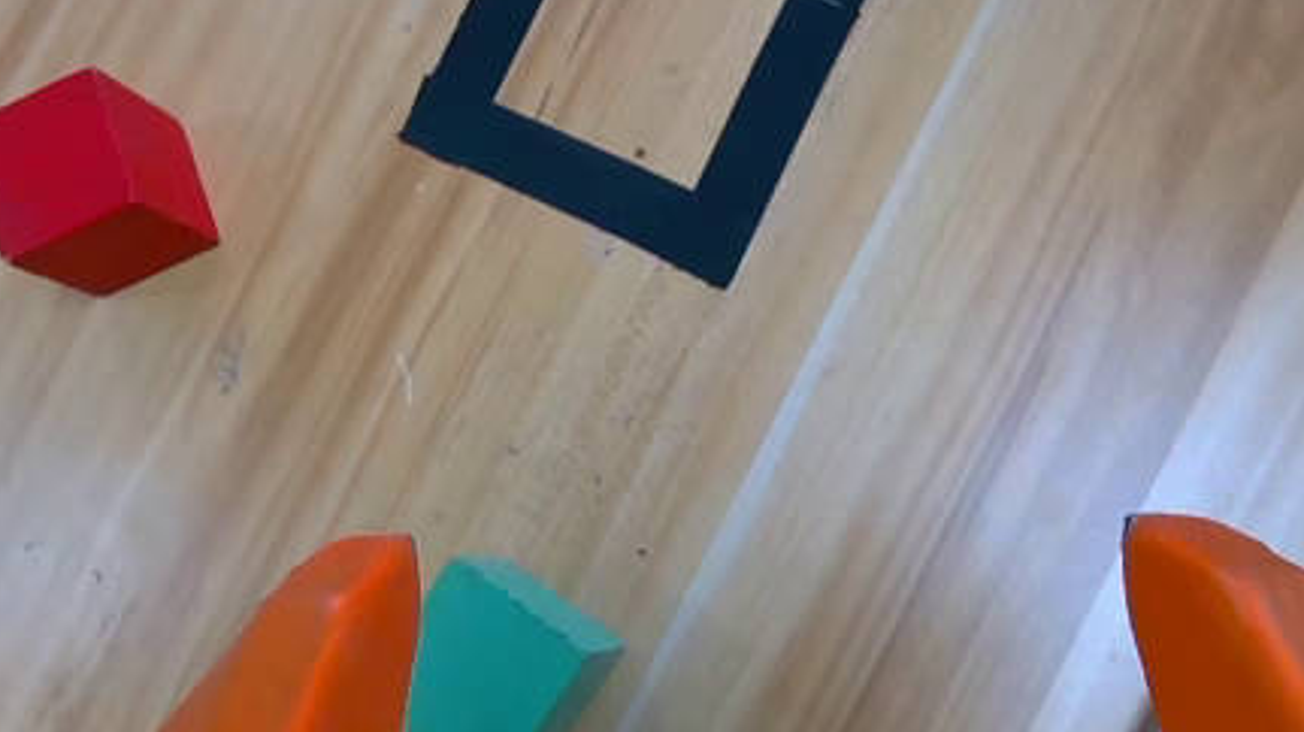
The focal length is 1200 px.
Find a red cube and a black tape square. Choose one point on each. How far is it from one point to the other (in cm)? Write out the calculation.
Red cube: at (86, 173), depth: about 30.0 cm
Black tape square: at (697, 228), depth: about 31.6 cm
Gap in the image plane: about 15.6 cm
Depth gap = 31.6 - 30.0 = 1.6 cm
Straight-line distance = sqrt(gap in the image plane^2 + depth gap^2) = sqrt(15.6^2 + 1.6^2) = 15.7 cm
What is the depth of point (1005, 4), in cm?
30.8
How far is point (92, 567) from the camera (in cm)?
33.7
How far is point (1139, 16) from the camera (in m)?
0.302
